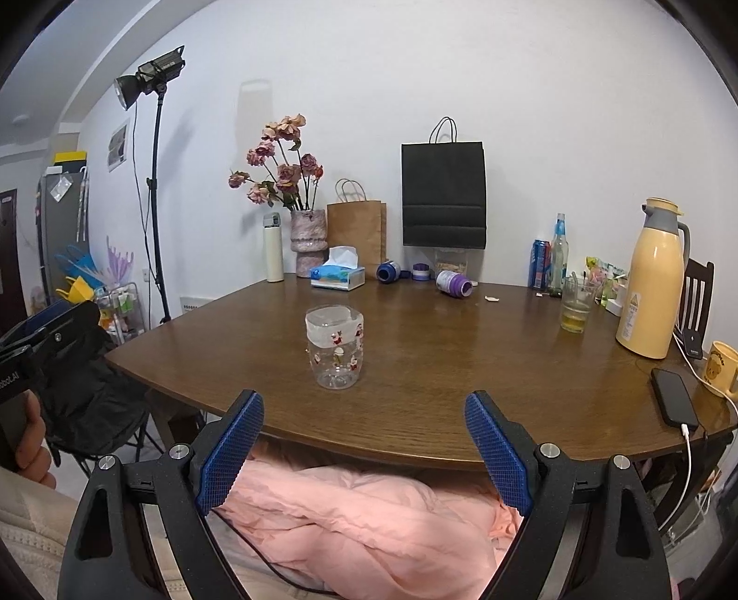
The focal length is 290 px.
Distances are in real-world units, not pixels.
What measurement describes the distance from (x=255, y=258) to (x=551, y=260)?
1.139 metres

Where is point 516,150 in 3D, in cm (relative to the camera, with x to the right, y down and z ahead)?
(48.4, -49.8, 76.0)

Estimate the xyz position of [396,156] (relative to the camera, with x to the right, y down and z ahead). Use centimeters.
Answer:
(9.2, -48.6, 88.3)

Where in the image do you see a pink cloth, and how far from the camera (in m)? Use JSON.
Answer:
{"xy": [369, 523], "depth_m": 0.192}

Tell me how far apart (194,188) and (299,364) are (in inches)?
49.34

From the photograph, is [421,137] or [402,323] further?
[421,137]

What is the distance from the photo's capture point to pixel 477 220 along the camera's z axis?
2.458ft

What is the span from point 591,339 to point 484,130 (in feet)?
2.356

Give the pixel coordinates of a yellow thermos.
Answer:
(653, 281)

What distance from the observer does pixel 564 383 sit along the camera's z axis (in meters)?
0.322

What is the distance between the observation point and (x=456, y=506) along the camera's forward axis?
21.7 centimetres

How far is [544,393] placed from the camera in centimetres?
30.6

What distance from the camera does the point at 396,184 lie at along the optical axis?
0.912 m

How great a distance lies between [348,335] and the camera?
0.323 meters

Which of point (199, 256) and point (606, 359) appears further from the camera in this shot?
point (199, 256)

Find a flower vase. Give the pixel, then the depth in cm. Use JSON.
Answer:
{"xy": [308, 241], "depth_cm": 94.0}

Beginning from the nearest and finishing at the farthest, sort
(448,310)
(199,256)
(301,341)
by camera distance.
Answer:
1. (301,341)
2. (448,310)
3. (199,256)

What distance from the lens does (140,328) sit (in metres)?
1.565

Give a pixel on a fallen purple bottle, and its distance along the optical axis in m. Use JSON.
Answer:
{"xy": [455, 283], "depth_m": 0.708}

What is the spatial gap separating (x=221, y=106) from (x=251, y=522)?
4.962 feet

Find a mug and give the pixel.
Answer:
(723, 369)

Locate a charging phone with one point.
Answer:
(674,402)

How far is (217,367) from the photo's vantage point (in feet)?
1.252
